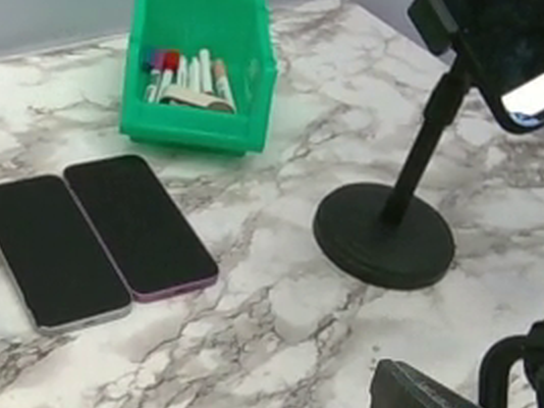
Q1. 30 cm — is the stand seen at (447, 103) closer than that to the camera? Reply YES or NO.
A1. NO.

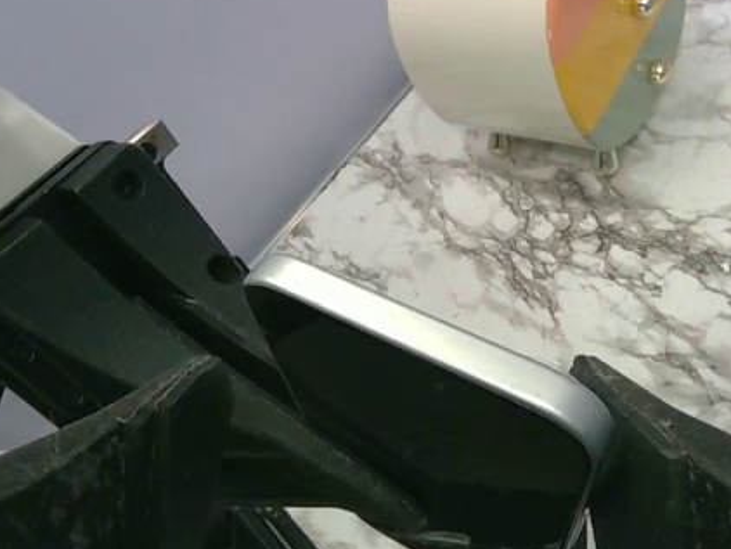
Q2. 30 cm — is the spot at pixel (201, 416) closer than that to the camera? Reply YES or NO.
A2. YES.

